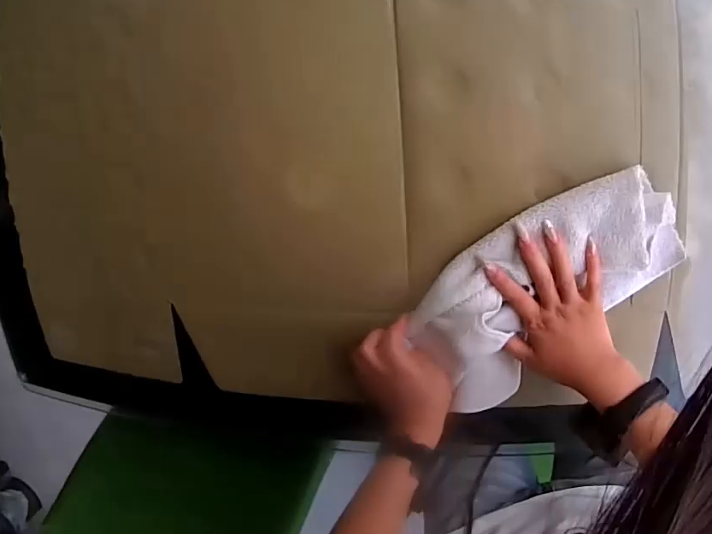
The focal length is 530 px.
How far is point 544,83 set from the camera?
16.68 inches

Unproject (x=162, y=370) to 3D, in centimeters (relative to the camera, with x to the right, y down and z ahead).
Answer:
(-24.5, 13.6, 63.0)

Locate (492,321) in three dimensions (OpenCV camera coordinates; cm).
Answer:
(12.3, 5.2, 46.9)

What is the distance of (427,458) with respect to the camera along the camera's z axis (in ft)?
1.676

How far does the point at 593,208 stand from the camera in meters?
0.431

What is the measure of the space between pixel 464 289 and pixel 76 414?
189.3cm

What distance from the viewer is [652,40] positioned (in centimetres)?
38.8

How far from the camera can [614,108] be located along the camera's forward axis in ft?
1.372

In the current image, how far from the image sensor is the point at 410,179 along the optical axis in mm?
492

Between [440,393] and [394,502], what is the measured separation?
0.408 ft

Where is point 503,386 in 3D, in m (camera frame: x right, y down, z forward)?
(0.147, 0.126, 0.516)

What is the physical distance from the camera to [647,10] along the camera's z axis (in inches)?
14.93

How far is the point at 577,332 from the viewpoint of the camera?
17.46 inches

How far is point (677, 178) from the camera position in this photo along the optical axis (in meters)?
0.429
